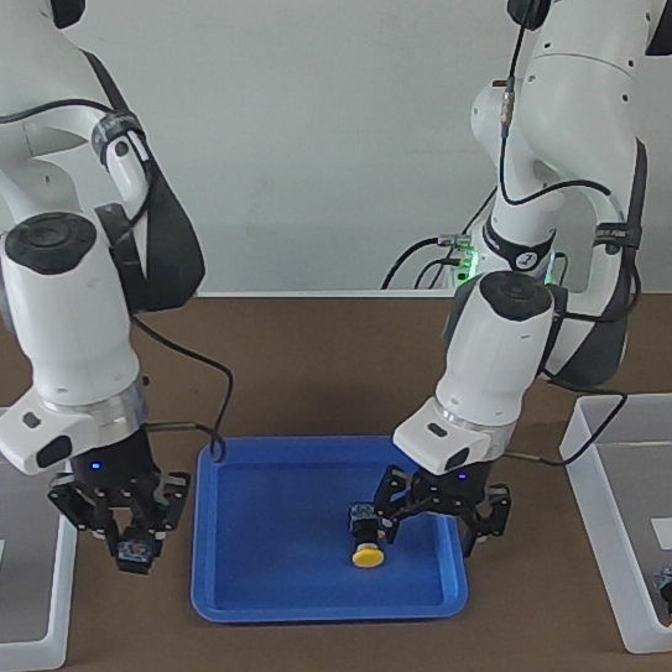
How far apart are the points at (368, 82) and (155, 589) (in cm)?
120.7
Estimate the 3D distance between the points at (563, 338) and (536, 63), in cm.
27.4
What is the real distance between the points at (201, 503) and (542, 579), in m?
0.446
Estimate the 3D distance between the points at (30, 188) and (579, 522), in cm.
94.0
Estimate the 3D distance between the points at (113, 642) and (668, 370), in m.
0.901
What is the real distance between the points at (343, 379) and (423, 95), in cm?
84.9
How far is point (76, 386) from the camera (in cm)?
60.4
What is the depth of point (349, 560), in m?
0.960
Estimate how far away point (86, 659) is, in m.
0.883
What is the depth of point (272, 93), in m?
1.624
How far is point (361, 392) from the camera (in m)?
1.132
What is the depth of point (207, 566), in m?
0.936
